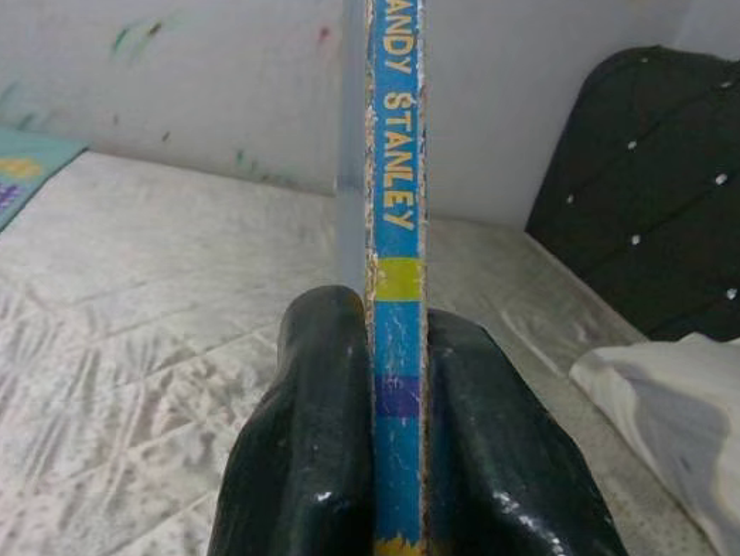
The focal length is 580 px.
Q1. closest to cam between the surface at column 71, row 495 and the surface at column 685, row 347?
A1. the surface at column 71, row 495

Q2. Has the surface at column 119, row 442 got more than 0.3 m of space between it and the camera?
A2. yes

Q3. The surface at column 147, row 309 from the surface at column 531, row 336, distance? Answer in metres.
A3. 0.699 m

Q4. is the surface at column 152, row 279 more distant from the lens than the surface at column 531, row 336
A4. no

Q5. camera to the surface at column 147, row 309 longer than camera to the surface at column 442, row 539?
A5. yes

